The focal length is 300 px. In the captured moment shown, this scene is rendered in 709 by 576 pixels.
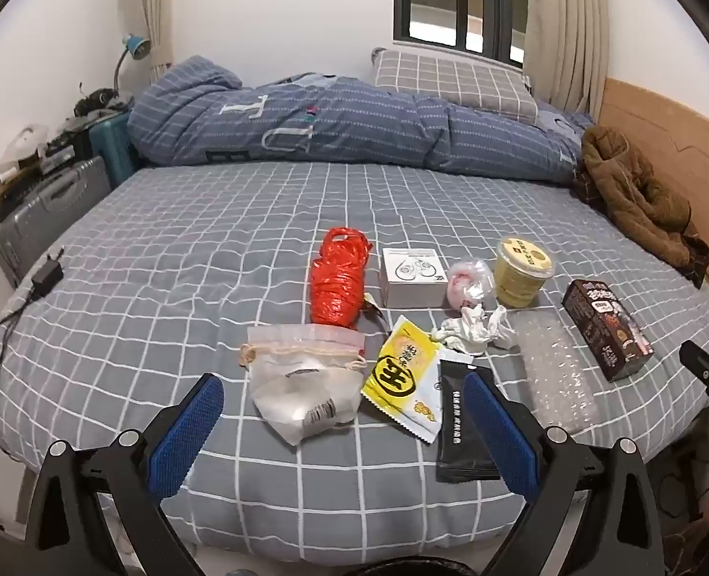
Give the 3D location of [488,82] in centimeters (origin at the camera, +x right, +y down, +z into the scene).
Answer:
(50.8, -76.7, 82.6)

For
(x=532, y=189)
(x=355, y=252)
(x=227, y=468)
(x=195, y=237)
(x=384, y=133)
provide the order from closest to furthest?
(x=227, y=468)
(x=355, y=252)
(x=195, y=237)
(x=384, y=133)
(x=532, y=189)

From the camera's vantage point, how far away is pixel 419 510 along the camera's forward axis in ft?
0.583

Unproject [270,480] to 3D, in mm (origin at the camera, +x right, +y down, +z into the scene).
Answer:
(-62, 146, 184)

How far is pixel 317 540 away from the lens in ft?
0.540

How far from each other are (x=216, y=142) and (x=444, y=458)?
95.5cm

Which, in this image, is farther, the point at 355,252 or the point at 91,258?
the point at 91,258

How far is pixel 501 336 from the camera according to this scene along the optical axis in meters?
0.291

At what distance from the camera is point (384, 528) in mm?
171

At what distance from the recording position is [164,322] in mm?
295

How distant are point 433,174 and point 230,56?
3.259ft

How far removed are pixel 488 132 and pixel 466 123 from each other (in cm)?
7.3

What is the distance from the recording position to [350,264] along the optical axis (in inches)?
12.60

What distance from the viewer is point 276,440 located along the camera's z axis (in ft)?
0.682

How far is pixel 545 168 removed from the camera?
2.670 ft

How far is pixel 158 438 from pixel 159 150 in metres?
1.071

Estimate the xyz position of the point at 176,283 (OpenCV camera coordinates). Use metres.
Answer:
(-0.246, -0.008, 0.358)

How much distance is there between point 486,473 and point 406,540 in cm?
8.5

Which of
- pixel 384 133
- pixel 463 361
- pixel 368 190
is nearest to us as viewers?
pixel 463 361

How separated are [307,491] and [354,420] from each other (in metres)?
0.073

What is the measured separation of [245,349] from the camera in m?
0.255

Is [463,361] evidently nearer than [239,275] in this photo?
Yes
